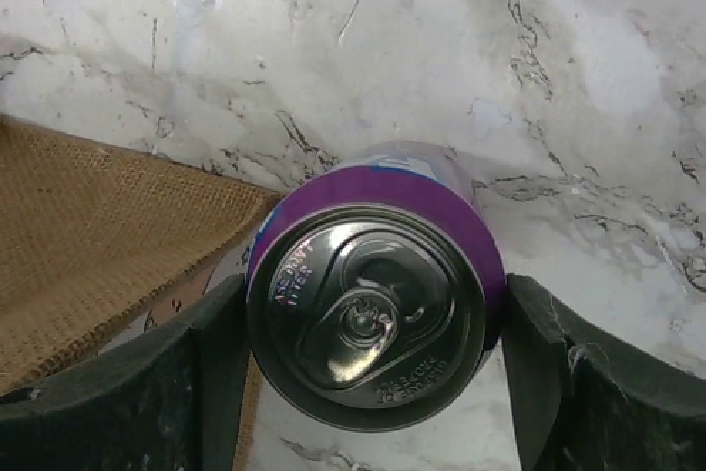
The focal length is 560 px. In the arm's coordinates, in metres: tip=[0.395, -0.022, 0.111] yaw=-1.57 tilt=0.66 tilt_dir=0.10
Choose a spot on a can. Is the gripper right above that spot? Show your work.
Can: pixel (376, 269)
Going straight down, the gripper lands at: (379, 284)
Gap right in the image ~ 0.002 m
Gap up in the image ~ 0.011 m
Image right, in the arm's axes = (cos(yaw), sin(yaw)) = (cos(-1.57), sin(-1.57)) = (0.001, -1.000)
Image up, in the arm's axes = (-sin(yaw), cos(yaw)) = (1.000, 0.001)
Move = gap right * image right + gap up * image up = 0.002 * (0.001, -1.000) + 0.011 * (1.000, 0.001) = (0.011, -0.002) m
Goal = tip + move = (0.395, -0.022) + (0.011, -0.002) = (0.406, -0.024) m
Distance to move = sqrt(0.011**2 + (-0.002)**2) = 0.011 m
Lined up (within 0.02 m)? 0.011 < 0.02, so yes
